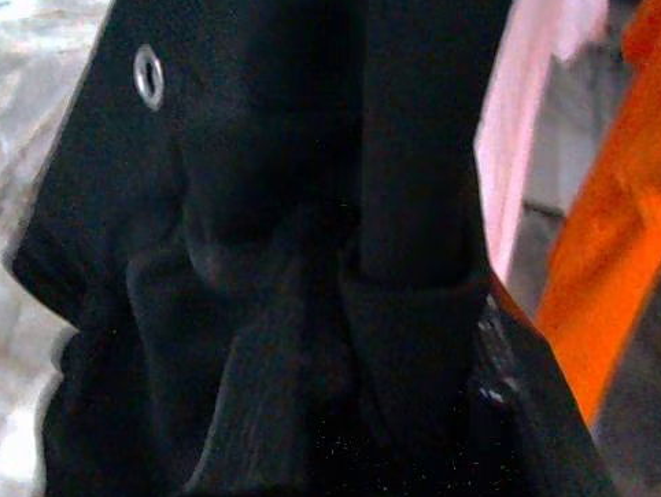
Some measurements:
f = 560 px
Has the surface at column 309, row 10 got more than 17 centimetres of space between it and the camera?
nope
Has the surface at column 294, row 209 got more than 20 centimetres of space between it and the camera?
nope
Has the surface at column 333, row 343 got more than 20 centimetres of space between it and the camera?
nope
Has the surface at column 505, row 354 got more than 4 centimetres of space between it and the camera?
yep
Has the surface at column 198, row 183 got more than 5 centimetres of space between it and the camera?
yep
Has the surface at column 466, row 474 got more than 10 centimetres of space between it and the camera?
nope
